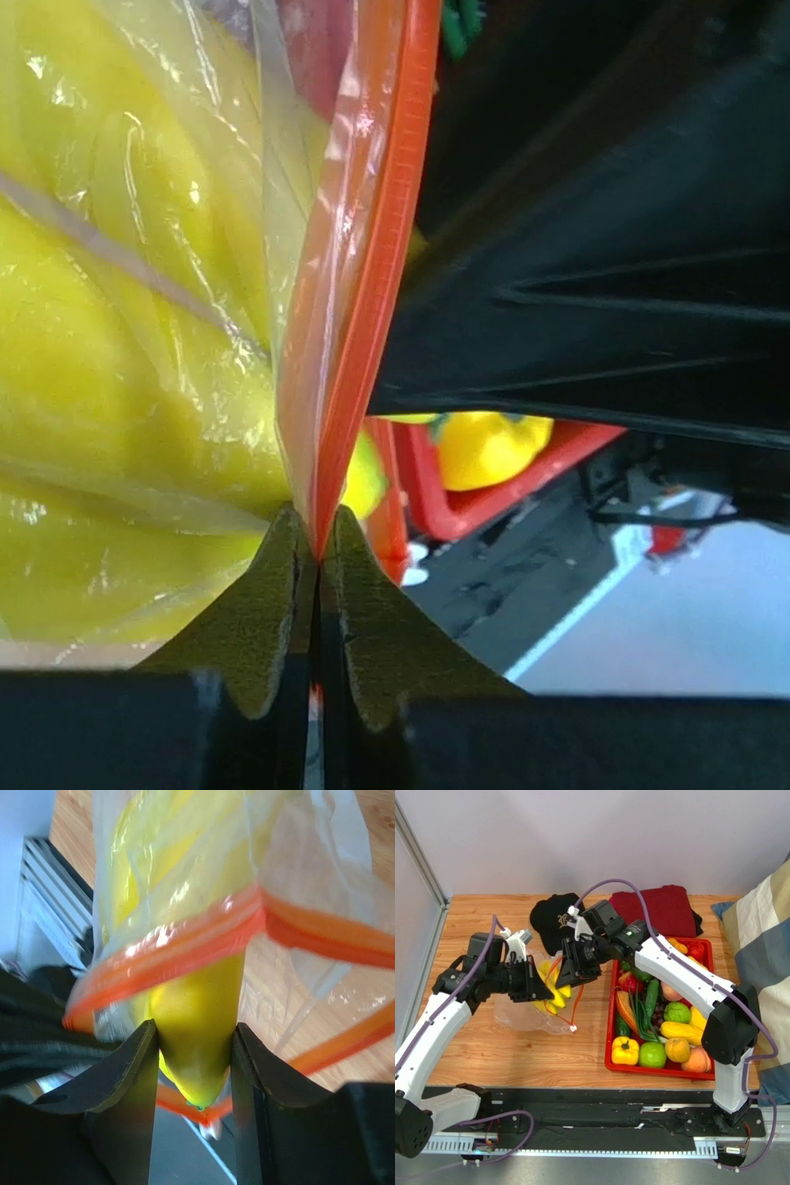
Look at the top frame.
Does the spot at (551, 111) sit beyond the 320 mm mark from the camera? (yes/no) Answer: no
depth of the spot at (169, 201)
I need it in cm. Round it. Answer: around 17 cm
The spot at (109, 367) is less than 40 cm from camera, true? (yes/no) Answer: yes
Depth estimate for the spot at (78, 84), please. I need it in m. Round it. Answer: around 0.17 m
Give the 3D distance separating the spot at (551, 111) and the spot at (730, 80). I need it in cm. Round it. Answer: around 5 cm
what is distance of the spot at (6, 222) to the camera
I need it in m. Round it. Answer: around 0.17 m
